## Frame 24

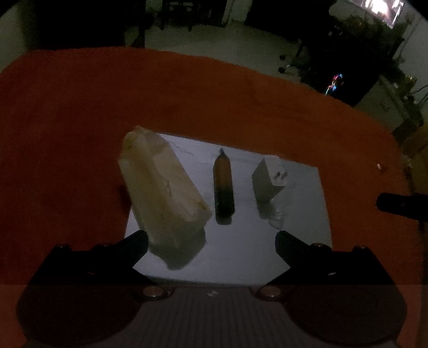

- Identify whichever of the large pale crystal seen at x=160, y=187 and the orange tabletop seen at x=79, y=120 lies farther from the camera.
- The orange tabletop.
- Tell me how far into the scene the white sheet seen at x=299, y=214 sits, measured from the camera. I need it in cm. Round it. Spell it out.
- Thirty-two centimetres.
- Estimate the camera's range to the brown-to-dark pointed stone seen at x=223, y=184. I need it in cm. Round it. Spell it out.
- Twenty-nine centimetres.
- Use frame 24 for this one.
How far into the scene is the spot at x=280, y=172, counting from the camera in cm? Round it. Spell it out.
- Twenty-eight centimetres.
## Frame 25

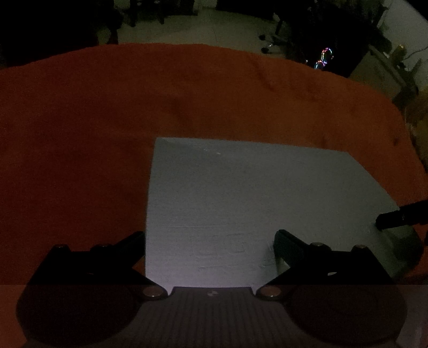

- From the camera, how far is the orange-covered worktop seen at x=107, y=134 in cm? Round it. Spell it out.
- Thirty-one centimetres.
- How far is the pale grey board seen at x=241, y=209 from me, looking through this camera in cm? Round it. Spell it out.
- Fifteen centimetres.
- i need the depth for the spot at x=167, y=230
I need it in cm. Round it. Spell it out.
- Thirteen centimetres.
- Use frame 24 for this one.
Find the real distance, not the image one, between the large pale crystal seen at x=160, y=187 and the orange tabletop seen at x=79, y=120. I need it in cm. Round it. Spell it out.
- Thirty-two centimetres.
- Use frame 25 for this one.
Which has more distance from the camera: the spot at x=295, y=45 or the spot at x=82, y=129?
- The spot at x=295, y=45.
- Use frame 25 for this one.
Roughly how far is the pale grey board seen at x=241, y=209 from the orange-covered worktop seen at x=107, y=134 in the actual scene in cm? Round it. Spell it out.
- Twenty-eight centimetres.
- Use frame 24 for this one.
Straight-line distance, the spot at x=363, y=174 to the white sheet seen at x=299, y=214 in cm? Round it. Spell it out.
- Thirty-two centimetres.
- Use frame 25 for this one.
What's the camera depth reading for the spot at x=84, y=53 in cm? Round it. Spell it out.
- Forty-three centimetres.
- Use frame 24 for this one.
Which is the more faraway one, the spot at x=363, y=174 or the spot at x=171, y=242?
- The spot at x=363, y=174.
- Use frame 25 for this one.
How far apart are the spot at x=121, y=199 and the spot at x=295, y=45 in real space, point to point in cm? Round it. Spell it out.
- One hundred ninety-five centimetres.
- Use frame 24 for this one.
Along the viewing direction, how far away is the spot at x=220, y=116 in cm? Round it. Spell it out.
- Forty-four centimetres.
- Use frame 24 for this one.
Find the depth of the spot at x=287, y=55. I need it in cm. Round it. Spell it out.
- One hundred ninety-five centimetres.
